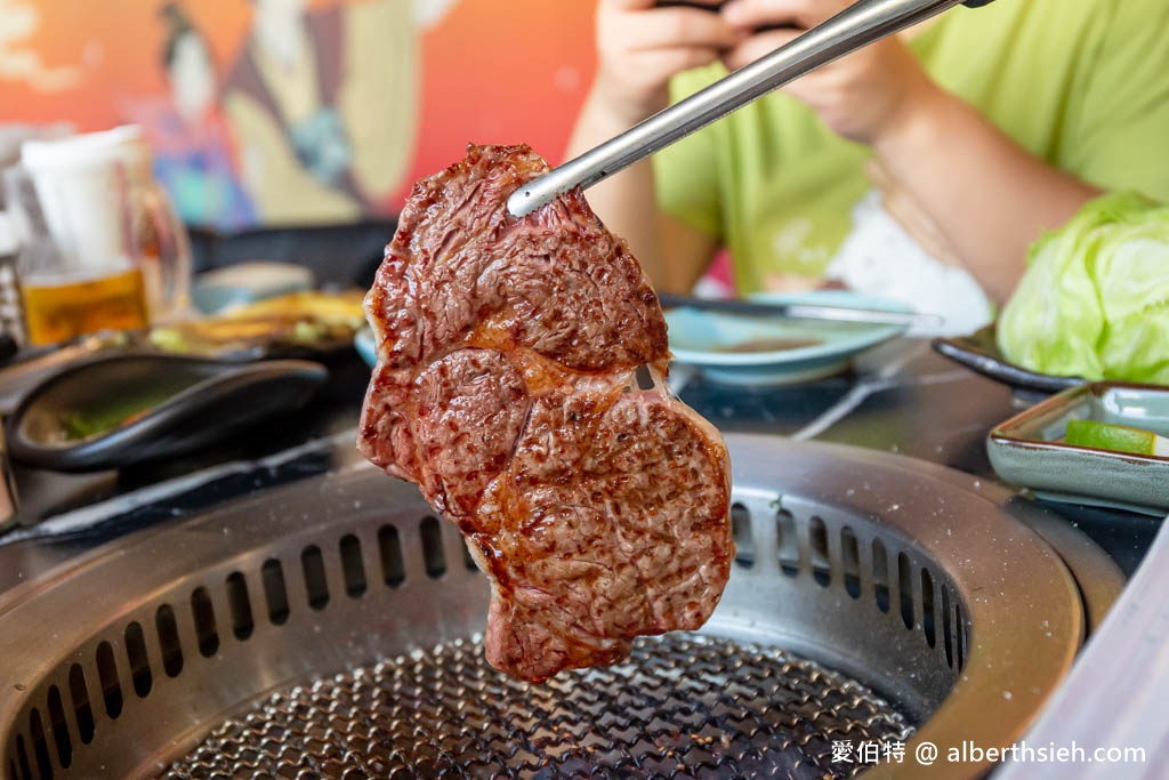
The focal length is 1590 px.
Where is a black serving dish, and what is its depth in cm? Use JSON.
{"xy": [996, 363], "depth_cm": 95.5}
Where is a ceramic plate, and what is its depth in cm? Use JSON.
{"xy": [775, 339], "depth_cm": 107.9}
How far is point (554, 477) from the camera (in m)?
0.75
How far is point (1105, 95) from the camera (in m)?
1.41
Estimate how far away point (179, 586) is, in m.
0.82
